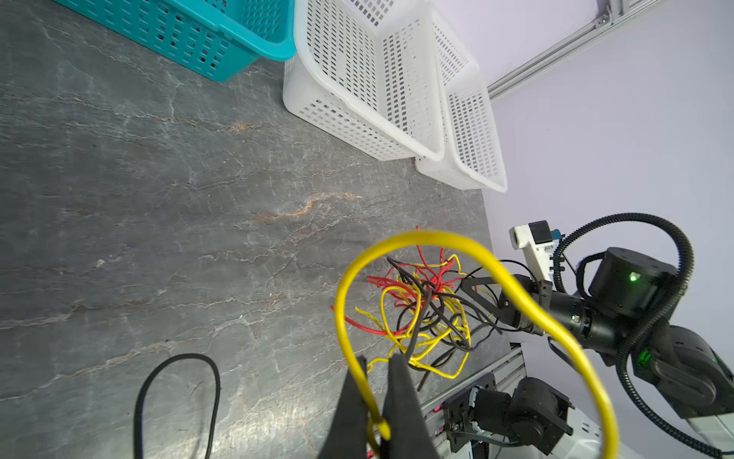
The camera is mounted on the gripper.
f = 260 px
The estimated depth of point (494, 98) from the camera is 0.84 m.
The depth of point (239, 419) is 0.23 m.
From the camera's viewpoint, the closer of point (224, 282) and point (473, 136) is point (224, 282).
